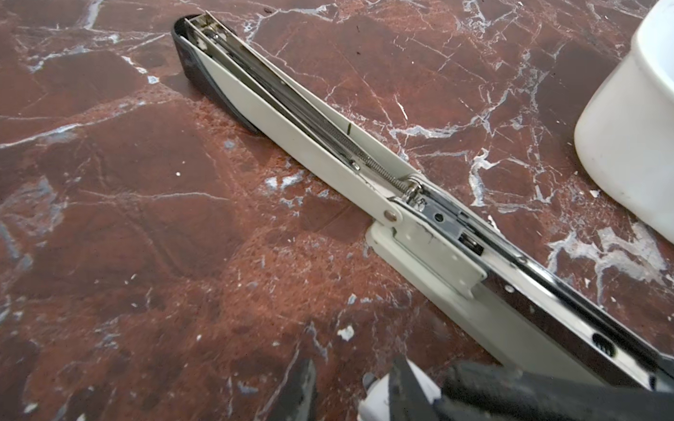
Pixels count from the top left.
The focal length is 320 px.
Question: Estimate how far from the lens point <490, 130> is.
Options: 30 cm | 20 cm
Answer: 20 cm

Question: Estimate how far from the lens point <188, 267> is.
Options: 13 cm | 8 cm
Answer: 13 cm

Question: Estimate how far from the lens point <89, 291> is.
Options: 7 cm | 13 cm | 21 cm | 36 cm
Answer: 13 cm

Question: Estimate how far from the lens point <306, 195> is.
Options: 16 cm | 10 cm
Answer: 16 cm

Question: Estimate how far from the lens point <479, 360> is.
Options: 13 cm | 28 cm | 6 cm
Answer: 13 cm

